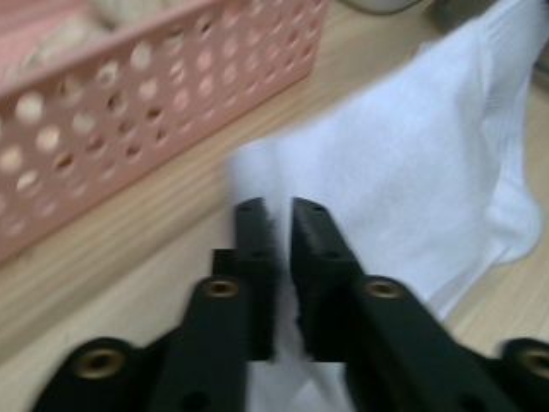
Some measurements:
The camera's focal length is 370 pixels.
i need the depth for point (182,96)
Along the camera's viewing axis, point (182,96) is 7 inches out.
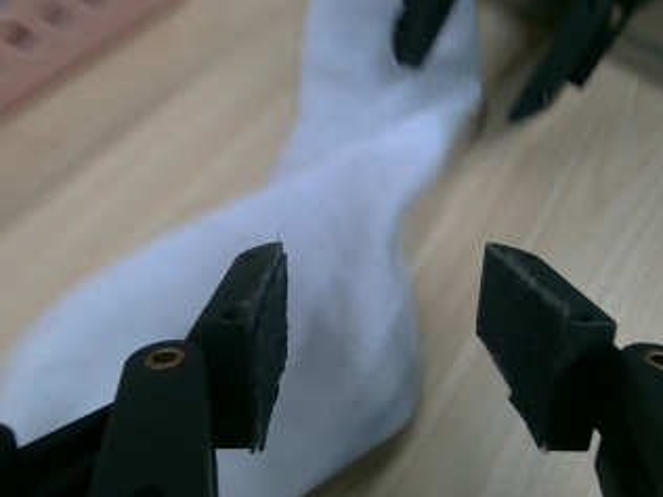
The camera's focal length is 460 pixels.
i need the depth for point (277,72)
Along the camera's viewing axis, point (277,72) is 7 inches out.
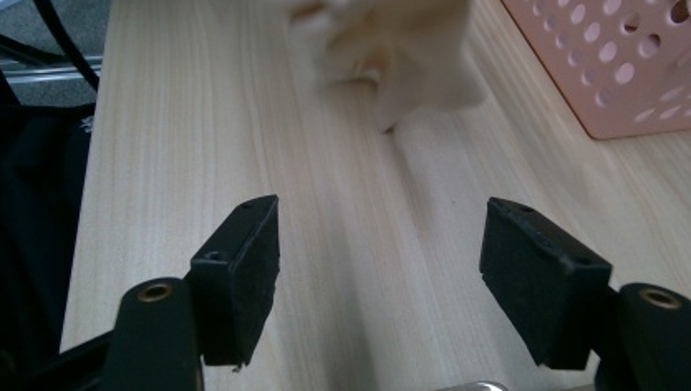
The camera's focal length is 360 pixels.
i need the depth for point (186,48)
Along the camera's viewing axis, point (186,48) is 9 inches out.
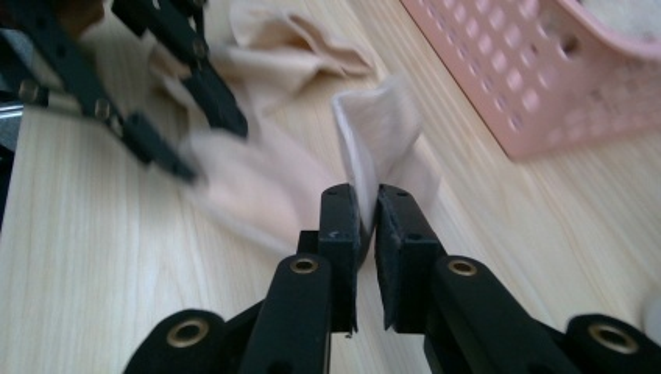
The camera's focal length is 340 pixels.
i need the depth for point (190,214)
Along the camera's viewing axis, point (190,214) is 7 inches out.
